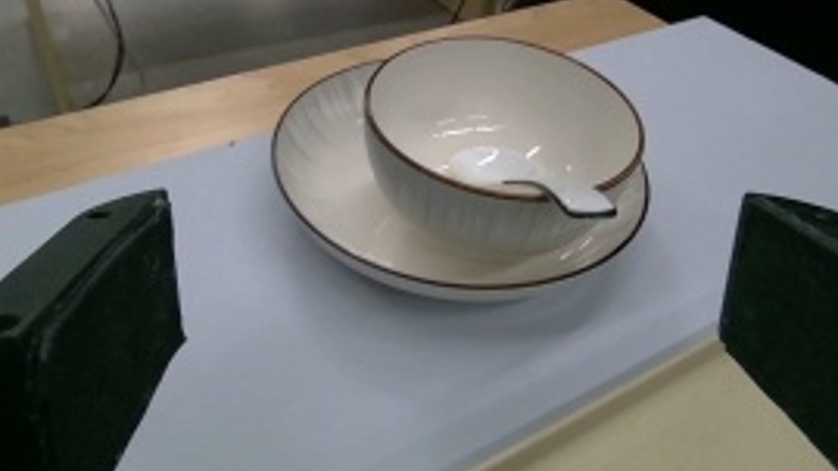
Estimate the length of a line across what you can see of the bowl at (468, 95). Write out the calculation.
True size ≈ 11.0 cm
Opposite edges: (369, 146), (643, 146)
Size in the image = 643 − 369 = 274 px
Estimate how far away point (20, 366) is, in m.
0.063
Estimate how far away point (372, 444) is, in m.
0.246
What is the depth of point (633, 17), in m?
0.576
